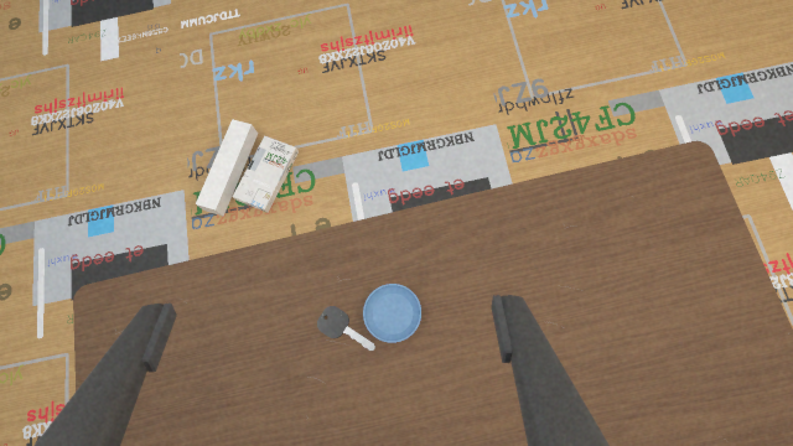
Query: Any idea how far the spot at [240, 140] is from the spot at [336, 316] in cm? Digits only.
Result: 21
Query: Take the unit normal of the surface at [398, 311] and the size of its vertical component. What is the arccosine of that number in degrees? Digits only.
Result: 0
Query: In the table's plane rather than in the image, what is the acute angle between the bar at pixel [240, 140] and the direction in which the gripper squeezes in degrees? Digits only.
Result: 71
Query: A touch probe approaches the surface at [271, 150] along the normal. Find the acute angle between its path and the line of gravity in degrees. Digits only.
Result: 0
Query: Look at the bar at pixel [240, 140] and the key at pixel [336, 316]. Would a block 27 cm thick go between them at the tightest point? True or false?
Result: False.
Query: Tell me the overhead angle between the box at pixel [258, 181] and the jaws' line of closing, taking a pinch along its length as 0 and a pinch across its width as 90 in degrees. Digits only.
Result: 66
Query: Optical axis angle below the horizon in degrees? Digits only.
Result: 72
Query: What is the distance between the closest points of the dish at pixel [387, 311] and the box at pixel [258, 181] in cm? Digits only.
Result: 14
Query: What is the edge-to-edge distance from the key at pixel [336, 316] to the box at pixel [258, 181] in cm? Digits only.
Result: 12
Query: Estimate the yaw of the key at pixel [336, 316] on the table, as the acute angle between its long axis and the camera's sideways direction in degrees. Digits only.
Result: 32
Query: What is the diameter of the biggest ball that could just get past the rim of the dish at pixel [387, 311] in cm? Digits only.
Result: 5
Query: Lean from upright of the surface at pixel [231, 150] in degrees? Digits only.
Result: 90
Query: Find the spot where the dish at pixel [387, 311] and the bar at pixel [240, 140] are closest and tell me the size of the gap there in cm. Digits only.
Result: 18
